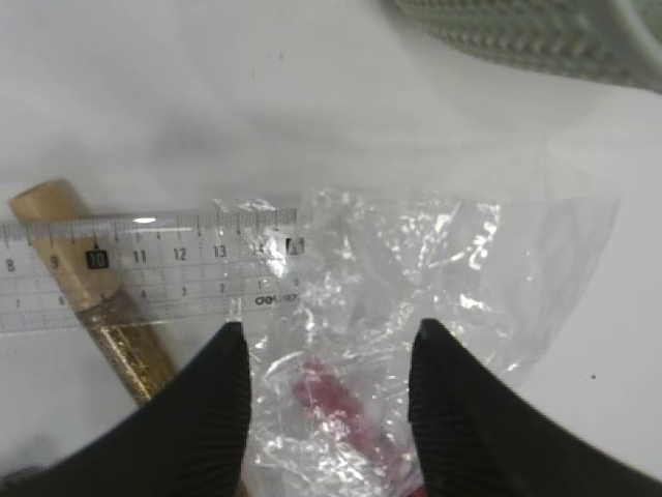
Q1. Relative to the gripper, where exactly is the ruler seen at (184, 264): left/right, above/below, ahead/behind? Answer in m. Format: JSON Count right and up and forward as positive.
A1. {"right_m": -0.037, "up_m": 0.010, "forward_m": 0.019}

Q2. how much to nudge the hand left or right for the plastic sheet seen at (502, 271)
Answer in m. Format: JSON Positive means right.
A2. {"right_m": 0.066}

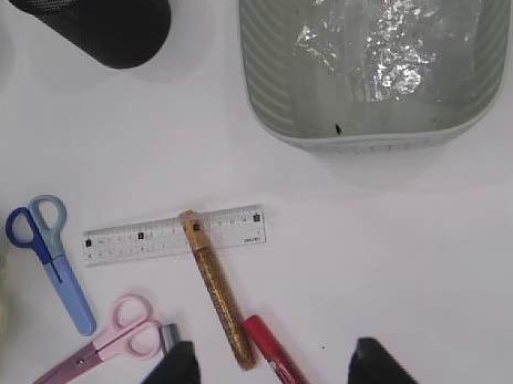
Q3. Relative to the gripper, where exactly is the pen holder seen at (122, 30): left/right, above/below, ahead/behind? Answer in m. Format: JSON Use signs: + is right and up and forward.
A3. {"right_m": -0.101, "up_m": 0.049, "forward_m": 0.326}

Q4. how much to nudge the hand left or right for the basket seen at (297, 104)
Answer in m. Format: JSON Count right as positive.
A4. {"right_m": 0.026}

